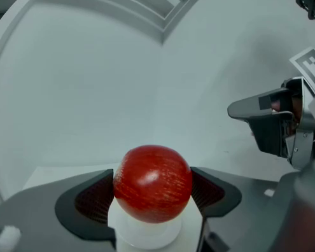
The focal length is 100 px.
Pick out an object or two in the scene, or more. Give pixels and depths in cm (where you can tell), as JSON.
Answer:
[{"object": "small white plate", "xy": [145, 235]}, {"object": "red apple", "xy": [153, 183], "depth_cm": 5.9}]

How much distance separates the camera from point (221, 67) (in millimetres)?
318

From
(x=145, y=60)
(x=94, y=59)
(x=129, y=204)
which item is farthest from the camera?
(x=145, y=60)

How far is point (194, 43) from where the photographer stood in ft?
1.35

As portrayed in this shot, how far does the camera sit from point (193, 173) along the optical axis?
0.07 m

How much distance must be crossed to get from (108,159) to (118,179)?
451mm

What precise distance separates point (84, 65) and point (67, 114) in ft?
0.75

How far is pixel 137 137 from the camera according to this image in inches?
21.14

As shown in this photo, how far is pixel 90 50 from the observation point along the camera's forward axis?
1.042 feet

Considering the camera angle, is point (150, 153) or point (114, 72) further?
point (114, 72)

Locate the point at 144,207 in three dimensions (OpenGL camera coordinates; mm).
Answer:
(-8, -57, -55)

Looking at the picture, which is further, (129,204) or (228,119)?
(228,119)

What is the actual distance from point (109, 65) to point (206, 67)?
456 mm

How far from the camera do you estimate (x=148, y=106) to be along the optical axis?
57.0 cm

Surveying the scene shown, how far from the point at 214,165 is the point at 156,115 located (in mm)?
421

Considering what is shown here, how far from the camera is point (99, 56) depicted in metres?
0.35

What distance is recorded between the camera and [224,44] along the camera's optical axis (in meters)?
0.30

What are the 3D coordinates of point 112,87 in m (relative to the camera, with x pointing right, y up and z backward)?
(-0.215, 0.187, -0.419)
